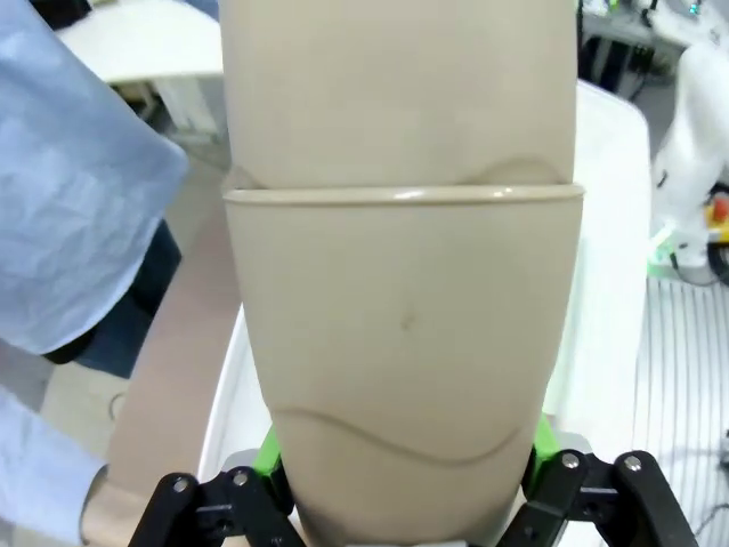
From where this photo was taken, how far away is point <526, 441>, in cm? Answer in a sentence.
Its depth is about 8.7 centimeters.

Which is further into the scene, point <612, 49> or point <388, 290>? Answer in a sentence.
Point <612, 49> lies farther out.

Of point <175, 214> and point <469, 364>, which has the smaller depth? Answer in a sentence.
It's point <469, 364>.

